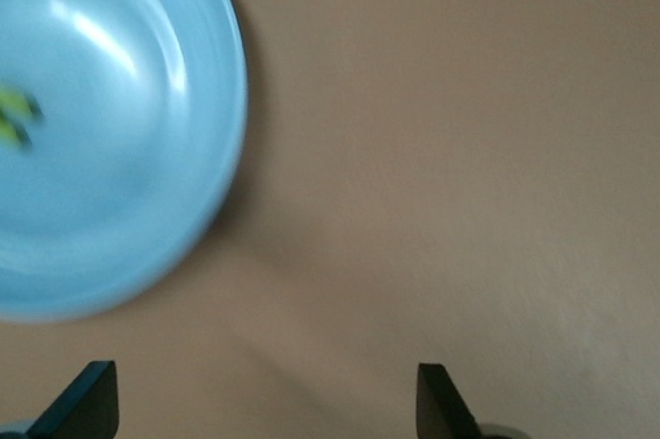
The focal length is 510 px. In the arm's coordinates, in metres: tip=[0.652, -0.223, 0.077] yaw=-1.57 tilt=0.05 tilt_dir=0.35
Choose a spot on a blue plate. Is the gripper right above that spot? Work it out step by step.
Blue plate: pixel (58, 60)
Going straight down, the gripper lands at: (280, 322)
Offset right in the picture ≈ -0.098 m
Offset up in the picture ≈ 0.125 m
Picture right, in the arm's axes = (cos(yaw), sin(yaw)) = (cos(-1.57), sin(-1.57)) = (0.001, -1.000)
Picture up, in the arm's axes = (-sin(yaw), cos(yaw)) = (1.000, 0.001)
Move = offset right × picture right + offset up × picture up = -0.098 × (0.001, -1.000) + 0.125 × (1.000, 0.001) = (0.125, 0.098) m
Goal = tip + move = (0.652, -0.223) + (0.125, 0.098) = (0.777, -0.125) m
Distance to move = √(0.125² + 0.098²) = 0.159 m
Lined up (within 0.02 m)? 0.159 ≥ 0.02, so no
